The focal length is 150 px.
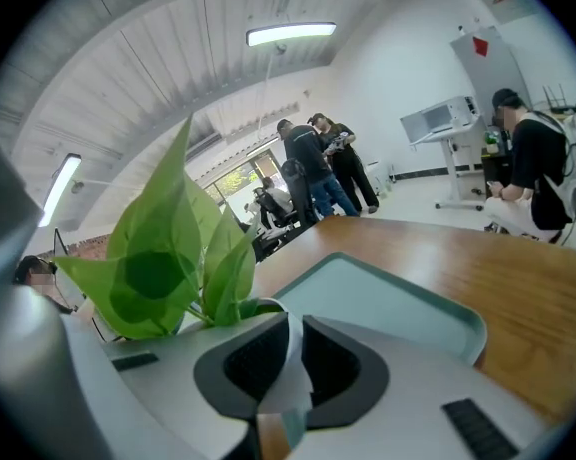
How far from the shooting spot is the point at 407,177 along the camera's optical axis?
2.460 meters

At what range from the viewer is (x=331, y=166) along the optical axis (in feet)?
6.958

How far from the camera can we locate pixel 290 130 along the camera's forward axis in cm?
156.7

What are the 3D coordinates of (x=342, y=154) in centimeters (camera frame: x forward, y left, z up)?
(191.9, -75.0, 106.1)

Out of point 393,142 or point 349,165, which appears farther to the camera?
point 393,142

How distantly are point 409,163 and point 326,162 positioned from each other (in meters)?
1.985

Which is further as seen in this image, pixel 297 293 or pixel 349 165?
pixel 349 165

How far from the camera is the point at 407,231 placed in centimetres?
29.6

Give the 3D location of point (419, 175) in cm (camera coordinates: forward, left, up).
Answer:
(220.6, -245.8, 105.9)

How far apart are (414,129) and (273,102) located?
143.33 inches

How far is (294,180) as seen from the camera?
48.51 inches

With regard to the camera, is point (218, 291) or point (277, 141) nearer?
point (218, 291)

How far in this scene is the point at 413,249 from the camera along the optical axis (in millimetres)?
245

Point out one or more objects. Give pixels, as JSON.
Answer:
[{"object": "potted flower", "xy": [160, 272]}]

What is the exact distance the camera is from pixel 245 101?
266.5 centimetres

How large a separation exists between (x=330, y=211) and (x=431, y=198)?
1.421m

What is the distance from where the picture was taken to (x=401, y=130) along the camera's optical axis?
2.049 m

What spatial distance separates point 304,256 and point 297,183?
955 millimetres
